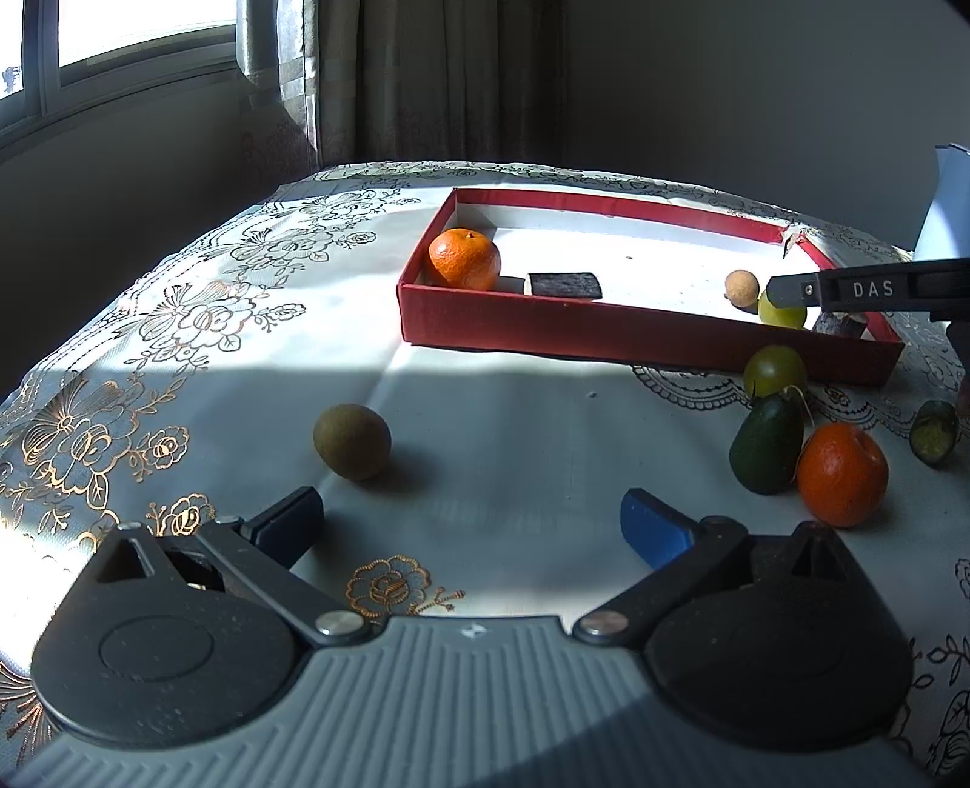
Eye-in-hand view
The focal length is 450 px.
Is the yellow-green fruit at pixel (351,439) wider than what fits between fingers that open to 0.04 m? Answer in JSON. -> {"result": false}
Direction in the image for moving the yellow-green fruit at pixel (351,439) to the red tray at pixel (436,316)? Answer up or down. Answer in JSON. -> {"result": "up"}
